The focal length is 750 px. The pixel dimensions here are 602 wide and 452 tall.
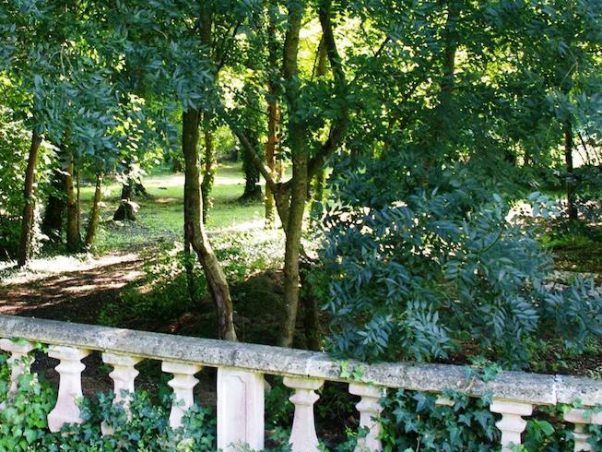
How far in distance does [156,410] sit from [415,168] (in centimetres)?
202

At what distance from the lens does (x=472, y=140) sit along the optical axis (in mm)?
4834

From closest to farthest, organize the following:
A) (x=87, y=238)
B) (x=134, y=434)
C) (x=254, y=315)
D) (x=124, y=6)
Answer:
(x=134, y=434) < (x=124, y=6) < (x=254, y=315) < (x=87, y=238)

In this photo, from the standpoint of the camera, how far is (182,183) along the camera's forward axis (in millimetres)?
31632

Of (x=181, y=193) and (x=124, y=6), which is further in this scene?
(x=181, y=193)

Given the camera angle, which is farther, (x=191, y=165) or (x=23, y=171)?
(x=23, y=171)

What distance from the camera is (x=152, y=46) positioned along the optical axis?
494cm

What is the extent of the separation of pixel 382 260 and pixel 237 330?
15.4 ft

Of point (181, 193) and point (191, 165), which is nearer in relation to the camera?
point (191, 165)

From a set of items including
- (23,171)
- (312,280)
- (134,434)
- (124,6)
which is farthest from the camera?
(23,171)

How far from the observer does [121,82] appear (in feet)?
15.6

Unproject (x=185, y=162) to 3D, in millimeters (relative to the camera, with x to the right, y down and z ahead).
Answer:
(-1129, -617, 7209)

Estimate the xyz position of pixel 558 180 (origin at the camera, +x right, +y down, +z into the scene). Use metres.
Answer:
(1.91, -0.36, 5.89)

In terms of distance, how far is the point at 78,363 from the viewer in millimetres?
4165

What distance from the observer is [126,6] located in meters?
4.76

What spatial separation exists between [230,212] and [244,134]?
1476 centimetres

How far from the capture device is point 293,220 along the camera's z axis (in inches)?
268

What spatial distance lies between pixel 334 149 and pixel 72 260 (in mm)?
9209

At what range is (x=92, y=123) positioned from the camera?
433 cm

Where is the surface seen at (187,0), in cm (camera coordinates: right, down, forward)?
(-82, -163, 523)

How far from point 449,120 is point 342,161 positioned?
29.0 inches

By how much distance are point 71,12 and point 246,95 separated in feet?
6.19

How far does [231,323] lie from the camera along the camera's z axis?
7.12 metres
